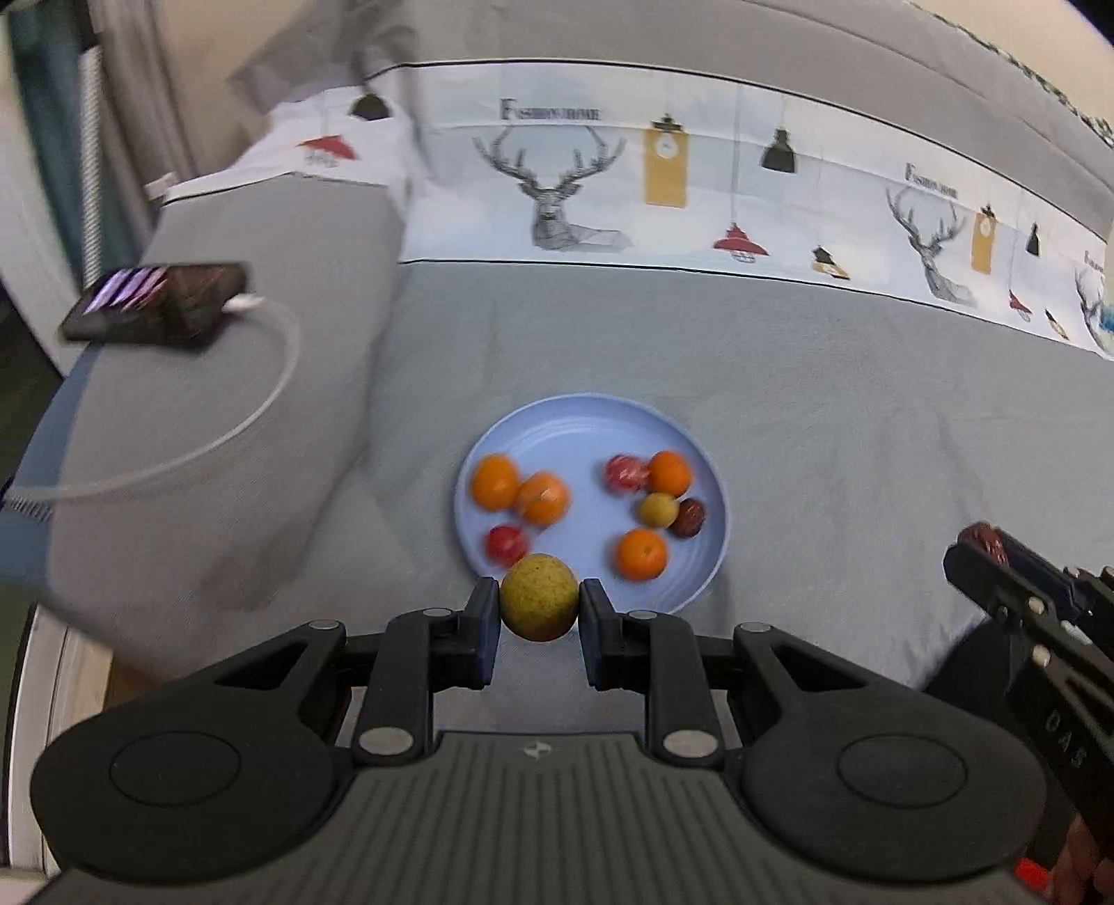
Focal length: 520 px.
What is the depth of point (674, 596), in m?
0.345
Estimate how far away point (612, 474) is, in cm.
38.9
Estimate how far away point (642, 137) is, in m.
0.580
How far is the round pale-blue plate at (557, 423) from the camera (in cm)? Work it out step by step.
Real size ≈ 20.4 cm
Edge pixels: (461, 465), (729, 530)
Size in the image = √((729 − 461)² + (530 − 465)²) = 276 px
Distance = focal length × real size / size in the image = 520 × 20.4 / 276 = 38.4 cm
